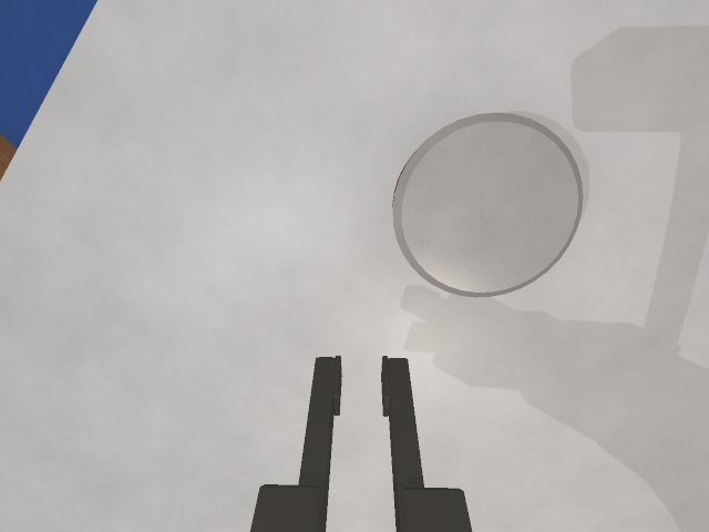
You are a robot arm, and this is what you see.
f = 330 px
The spot at pixel (x=355, y=282) and the can @ (x=487, y=204) sit about 9 centimetres from each other.
Straight-line distance, the spot at pixel (x=363, y=268) to the spot at pixel (x=102, y=159): 17 centimetres.
The spot at pixel (x=174, y=323) lies at roughly 22 centimetres from the camera.
